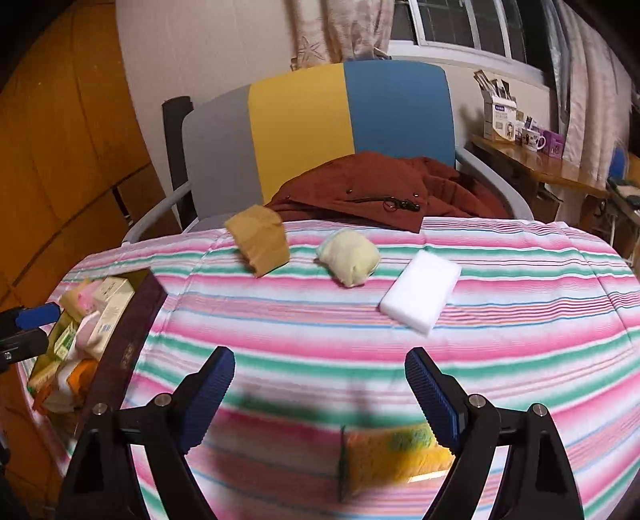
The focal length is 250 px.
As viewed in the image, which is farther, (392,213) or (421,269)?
(392,213)

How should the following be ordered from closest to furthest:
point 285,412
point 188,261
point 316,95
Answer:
point 285,412 → point 188,261 → point 316,95

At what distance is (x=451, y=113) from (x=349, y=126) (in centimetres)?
38.5

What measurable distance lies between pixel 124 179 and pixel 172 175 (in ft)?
1.156

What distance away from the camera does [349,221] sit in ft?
1.300

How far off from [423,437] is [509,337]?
14.7 cm

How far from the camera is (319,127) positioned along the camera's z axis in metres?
0.754

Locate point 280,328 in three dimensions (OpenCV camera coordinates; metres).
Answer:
(-0.042, 0.051, 0.260)

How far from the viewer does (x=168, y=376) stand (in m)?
0.223

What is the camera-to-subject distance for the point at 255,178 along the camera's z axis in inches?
35.47

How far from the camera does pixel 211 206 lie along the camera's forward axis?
3.329ft

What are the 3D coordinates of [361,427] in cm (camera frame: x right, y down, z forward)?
(3.4, 11.8, 17.0)

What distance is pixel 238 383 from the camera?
214mm

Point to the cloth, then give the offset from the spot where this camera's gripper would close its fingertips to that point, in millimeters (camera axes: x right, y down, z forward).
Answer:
(520, 320), offset (224, 8, 75)

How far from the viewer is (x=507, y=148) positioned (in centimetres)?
66.7

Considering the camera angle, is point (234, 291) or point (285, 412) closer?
point (285, 412)

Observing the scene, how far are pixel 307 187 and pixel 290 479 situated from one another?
0.446 metres

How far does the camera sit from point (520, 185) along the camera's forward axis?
0.632 meters
